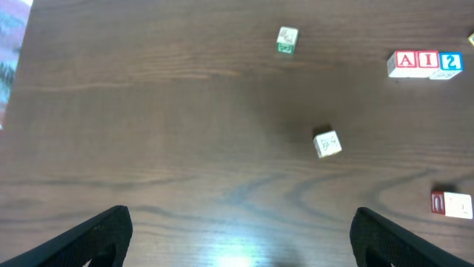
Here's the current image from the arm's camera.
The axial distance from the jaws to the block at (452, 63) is 293 mm.
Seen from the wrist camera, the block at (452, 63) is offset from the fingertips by 317 mm right.
